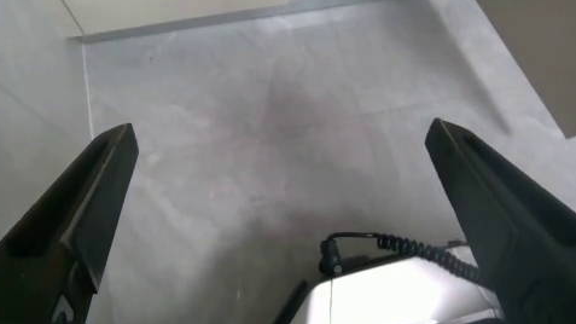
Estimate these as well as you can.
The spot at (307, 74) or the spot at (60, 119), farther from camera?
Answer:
The spot at (307, 74)
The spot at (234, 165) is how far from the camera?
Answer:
31.2 inches
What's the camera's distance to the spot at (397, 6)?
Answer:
37.6 inches
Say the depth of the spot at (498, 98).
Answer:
36.5 inches
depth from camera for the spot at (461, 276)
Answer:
21.0 inches
